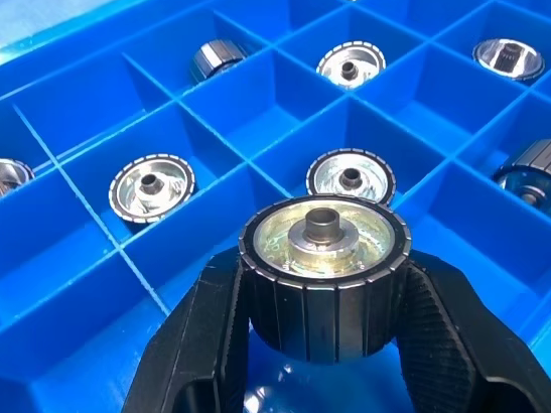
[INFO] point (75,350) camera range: 14.0 centimeters
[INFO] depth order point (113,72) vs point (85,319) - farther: point (113,72)
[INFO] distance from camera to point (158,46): 20.0 centimeters
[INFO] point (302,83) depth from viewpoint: 18.8 centimeters
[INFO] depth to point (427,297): 7.3 centimeters
